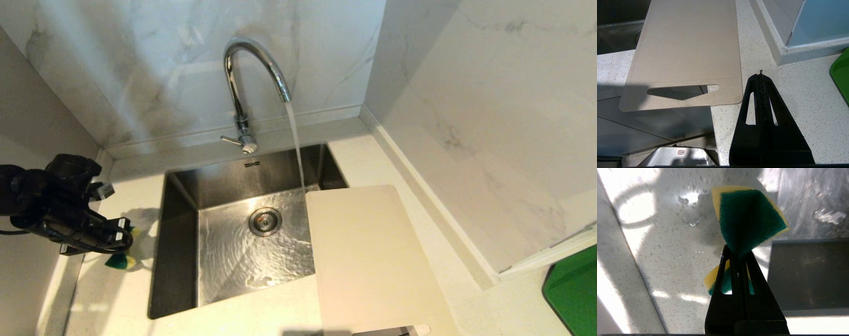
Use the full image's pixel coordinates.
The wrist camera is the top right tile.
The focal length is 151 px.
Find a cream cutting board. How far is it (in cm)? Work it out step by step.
Position in the image: (686, 51)
Edge pixels: (633, 56), (739, 49)
Size in pixels = √((739 − 633)² + (56 − 49)²) = 106 px
Physical size ≈ 25.6 cm
Distance = focal length × physical size / size in pixels = 151 × 25.6 / 106 = 36.5 cm
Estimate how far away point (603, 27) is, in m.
0.69
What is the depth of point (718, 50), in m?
0.38
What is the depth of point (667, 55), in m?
0.36
